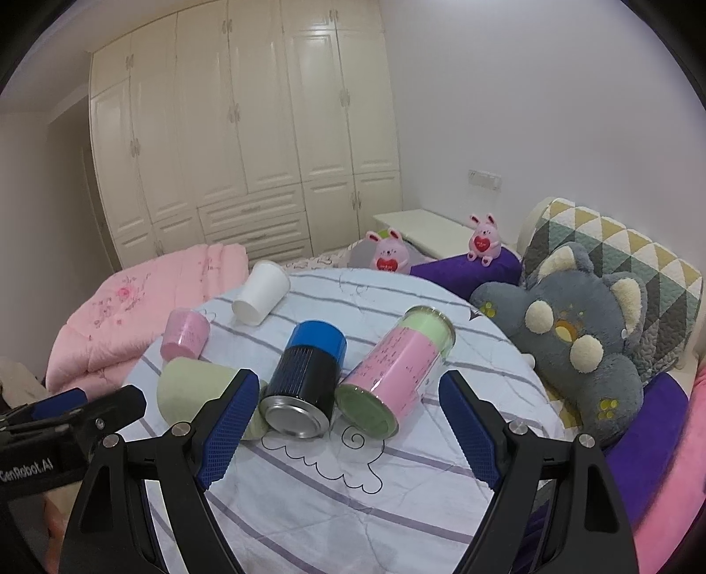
1. Give the 3D coordinates of the grey plush toy relative to the camera origin, in meters, with the axis convention x right, y down, z forward.
(0.572, 0.053, 0.491)
2. In meters, what is the displacement from the camera's optical center to the white paper cup? Use the axes x right, y down, z forward.
(-0.123, -0.025, 0.397)
